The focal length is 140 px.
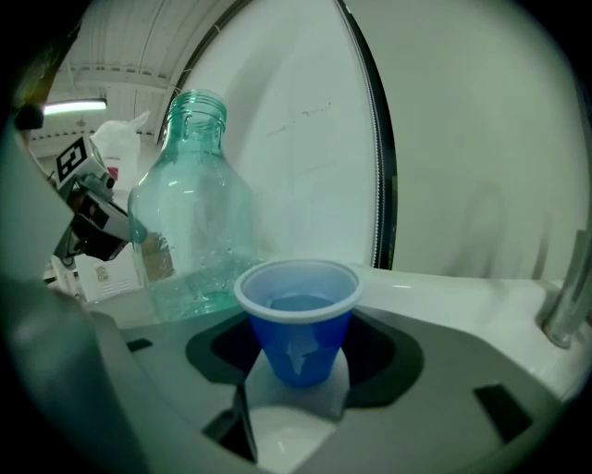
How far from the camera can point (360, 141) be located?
0.424 feet

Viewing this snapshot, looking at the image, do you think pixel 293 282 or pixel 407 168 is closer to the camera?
pixel 293 282

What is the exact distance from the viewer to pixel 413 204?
21.2 centimetres

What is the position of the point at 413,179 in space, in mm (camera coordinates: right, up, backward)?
(211, 103, -205)

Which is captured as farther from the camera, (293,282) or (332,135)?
(332,135)

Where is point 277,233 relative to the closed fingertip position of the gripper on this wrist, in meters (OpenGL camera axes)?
(-0.027, 0.055, -0.108)

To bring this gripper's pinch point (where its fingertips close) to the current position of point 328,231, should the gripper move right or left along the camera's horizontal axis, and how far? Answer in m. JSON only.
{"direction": "right", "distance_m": 0.043}

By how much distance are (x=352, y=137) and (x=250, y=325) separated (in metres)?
0.20

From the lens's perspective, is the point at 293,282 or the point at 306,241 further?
the point at 306,241

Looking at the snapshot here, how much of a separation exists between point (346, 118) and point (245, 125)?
8.33 inches

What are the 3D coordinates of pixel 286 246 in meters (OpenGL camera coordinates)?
(-0.019, -0.018, -0.208)

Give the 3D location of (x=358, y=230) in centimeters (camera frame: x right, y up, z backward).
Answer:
(6.6, 0.5, -14.7)

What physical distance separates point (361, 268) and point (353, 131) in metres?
0.16

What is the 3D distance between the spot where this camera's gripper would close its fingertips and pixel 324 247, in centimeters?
8.5

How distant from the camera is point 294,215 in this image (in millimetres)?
192

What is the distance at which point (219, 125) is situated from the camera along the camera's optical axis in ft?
0.35

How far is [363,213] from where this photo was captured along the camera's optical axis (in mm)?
141

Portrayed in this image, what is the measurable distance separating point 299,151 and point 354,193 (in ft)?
0.32

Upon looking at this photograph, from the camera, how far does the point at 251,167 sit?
23.2 centimetres

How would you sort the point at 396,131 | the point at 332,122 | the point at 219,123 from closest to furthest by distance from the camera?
the point at 219,123
the point at 332,122
the point at 396,131

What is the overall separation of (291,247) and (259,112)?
256mm

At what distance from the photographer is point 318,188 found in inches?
6.53

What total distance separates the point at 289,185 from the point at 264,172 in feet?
0.20

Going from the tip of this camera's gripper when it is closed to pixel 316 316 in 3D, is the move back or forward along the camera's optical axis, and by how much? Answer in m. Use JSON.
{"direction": "back", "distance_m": 0.047}

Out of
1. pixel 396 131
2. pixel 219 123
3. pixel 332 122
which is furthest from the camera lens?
pixel 396 131

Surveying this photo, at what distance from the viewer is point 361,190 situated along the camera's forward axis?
139mm

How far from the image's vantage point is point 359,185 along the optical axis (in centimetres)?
13.9
